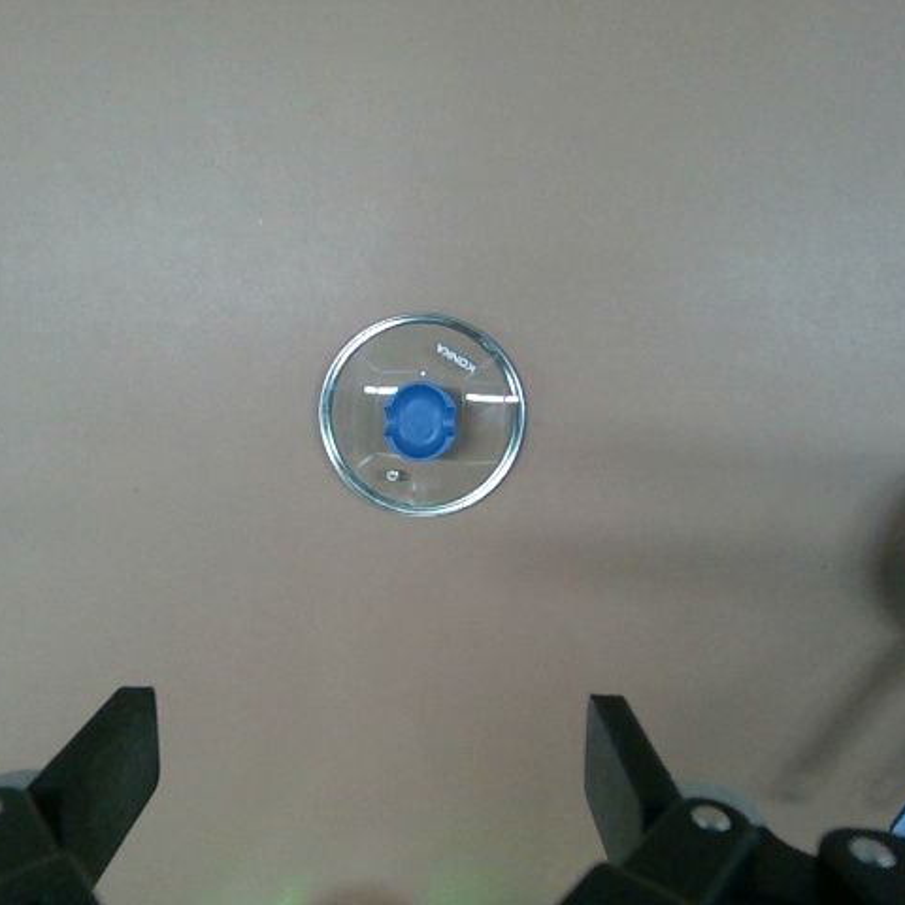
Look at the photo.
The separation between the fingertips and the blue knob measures 41 centimeters.
